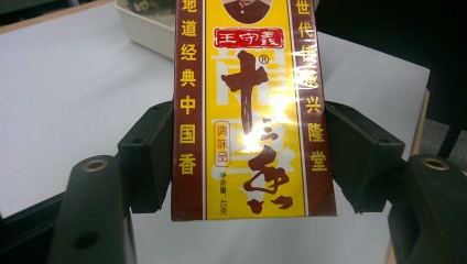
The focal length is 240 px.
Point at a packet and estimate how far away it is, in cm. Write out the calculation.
Position in the image: (251, 165)
Edge pixels: (174, 110), (324, 110)
Apparent size = 324 - 174 = 150 px
Physical size ≈ 5.0 cm
Depth = focal length · physical size / apparent size = 240 · 5.0 / 150 = 8.0 cm
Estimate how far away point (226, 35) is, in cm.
8.5
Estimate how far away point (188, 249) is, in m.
0.158
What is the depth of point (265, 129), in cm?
7.9
